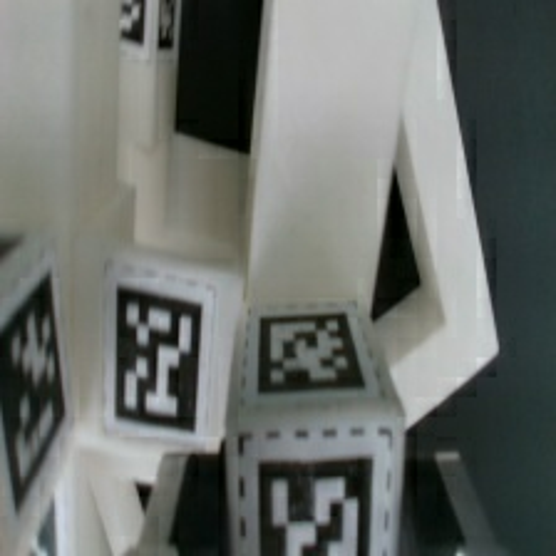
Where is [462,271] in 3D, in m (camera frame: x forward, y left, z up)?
(0.173, -0.079, 0.000)

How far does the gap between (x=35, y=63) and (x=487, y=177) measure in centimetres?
19.2

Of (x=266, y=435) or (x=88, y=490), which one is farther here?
(x=88, y=490)

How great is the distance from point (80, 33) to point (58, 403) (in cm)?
4.9

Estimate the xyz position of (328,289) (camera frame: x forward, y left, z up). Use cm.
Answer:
(9.8, -1.2, -0.2)

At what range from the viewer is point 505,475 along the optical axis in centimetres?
22.9

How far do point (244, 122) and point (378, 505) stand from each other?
5.42 inches

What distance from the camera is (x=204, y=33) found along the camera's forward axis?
179mm

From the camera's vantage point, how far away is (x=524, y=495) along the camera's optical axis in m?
0.23

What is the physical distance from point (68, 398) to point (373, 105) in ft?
0.28

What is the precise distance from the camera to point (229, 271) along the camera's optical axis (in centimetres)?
10.0

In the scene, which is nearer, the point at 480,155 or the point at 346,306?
the point at 346,306

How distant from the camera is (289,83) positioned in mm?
90

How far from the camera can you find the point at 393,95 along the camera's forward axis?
0.09m

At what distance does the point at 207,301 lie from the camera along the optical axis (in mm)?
99

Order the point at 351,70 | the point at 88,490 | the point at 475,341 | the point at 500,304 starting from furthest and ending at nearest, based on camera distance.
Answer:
the point at 500,304
the point at 475,341
the point at 88,490
the point at 351,70

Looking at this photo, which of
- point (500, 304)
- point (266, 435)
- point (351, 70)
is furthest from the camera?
point (500, 304)

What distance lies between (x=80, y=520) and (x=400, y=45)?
0.359ft

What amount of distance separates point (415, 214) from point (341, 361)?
118mm

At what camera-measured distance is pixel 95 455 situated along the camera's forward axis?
108mm

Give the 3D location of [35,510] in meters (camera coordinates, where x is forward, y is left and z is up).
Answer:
(0.082, 0.051, -0.028)

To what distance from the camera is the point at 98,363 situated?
0.330 ft

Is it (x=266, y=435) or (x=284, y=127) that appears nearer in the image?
(x=266, y=435)
